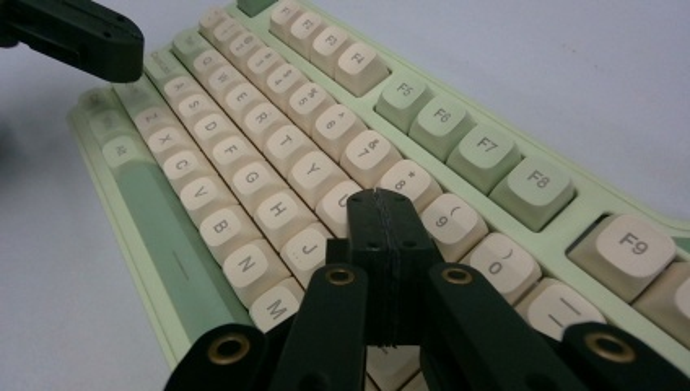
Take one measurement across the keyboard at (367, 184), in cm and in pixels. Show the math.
True span: about 20.3 cm
Edge pixels: (94, 179), (614, 189)
Apparent span = sqrt((614 - 94)^2 + (189 - 179)^2) = 520 px
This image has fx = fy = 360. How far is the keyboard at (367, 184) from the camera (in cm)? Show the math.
Distance from the camera = focal length * true span / apparent span = 360 * 20.3 / 520 = 14.1 cm
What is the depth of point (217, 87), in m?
0.166
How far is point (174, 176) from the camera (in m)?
0.141
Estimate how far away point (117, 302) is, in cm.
14.9
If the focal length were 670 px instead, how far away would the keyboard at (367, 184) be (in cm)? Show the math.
Distance from the camera = focal length * true span / apparent span = 670 * 20.3 / 520 = 26.2 cm
